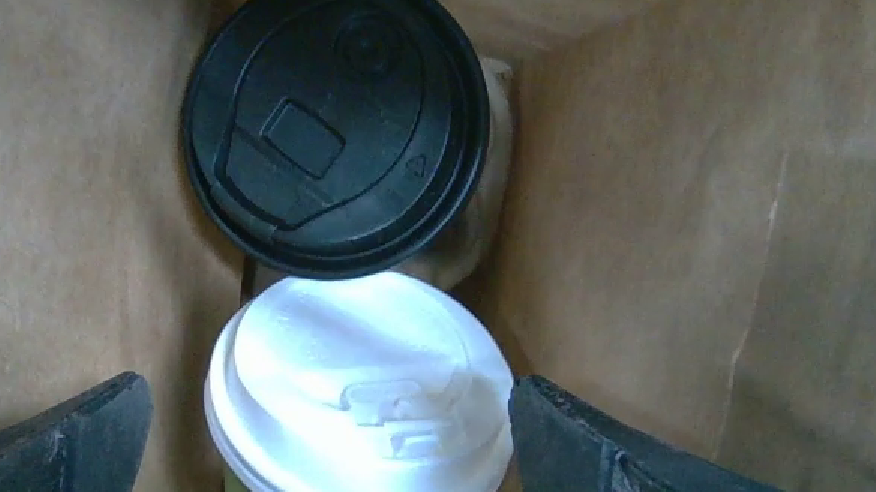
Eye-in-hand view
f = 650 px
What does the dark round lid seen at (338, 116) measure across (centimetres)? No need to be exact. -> 8
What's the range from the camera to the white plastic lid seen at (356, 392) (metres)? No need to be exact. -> 0.16
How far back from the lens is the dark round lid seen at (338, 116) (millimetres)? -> 169
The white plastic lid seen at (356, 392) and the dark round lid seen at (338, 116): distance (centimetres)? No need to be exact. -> 7
